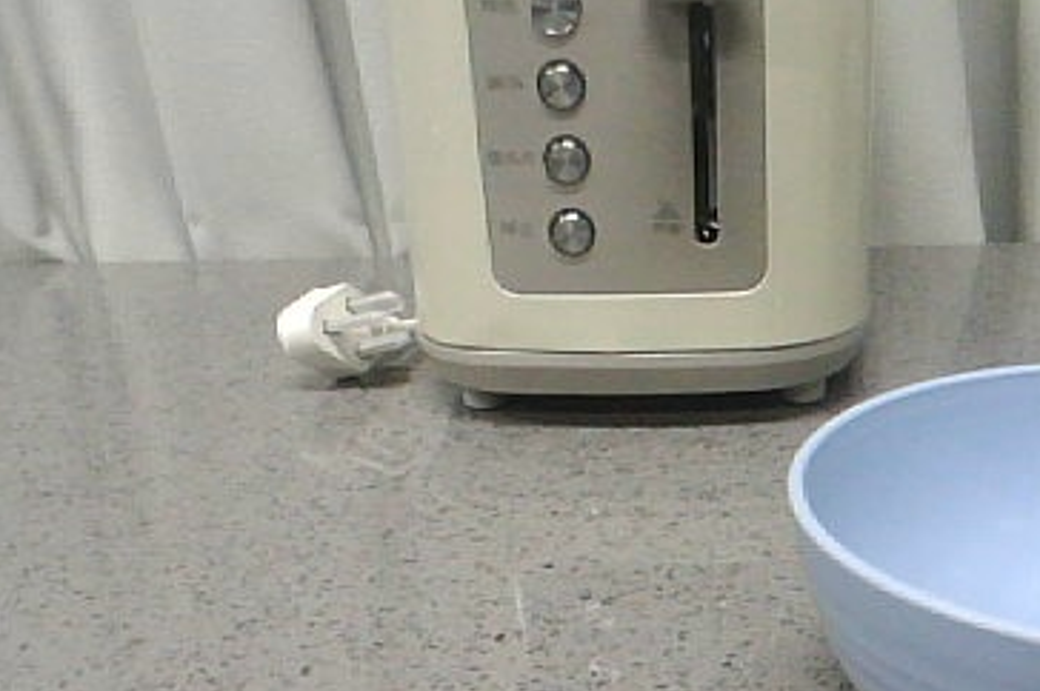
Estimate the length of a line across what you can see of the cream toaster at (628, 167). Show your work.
True size ≈ 13.8 cm
Edges: (404, 167), (867, 167)
Size in the image = 867 - 404 = 463 px
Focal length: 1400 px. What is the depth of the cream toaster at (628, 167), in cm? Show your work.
Distance = focal length × true size / size in the image = 1400 × 13.8 / 463 = 41.7 cm
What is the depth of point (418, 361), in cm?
51.3
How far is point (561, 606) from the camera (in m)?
0.333
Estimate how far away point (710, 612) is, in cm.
32.9
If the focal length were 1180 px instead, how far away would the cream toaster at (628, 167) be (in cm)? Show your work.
Distance = focal length × true size / size in the image = 1180 × 13.8 / 463 = 35.2 cm
